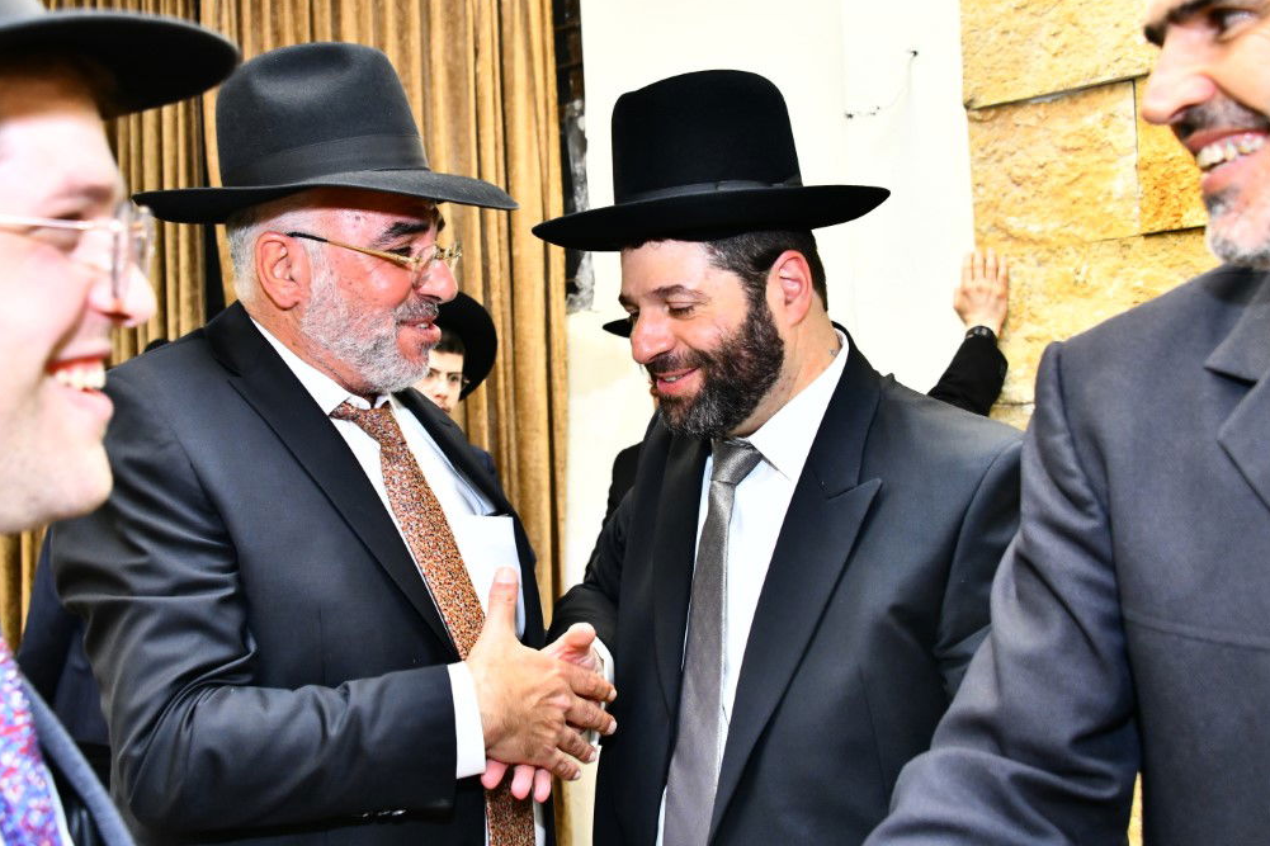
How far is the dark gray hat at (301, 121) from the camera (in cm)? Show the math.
Edges: (136, 201), (493, 185)
Physical size: about 33.1 cm
Size in the image = sqrt((493 - 136)^2 + (201 - 185)^2) = 357 px
Focal length: about 1380 px
Depth = focal length * physical size / size in the image = 1380 * 33.1 / 357 = 127.9 cm
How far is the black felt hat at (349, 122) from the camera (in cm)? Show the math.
Edges: (138, 203), (497, 187)
Physical size: about 33.3 cm
Size in the image = sqrt((497 - 138)^2 + (203 - 187)^2) = 359 px
Depth = focal length * physical size / size in the image = 1380 * 33.3 / 359 = 128.0 cm
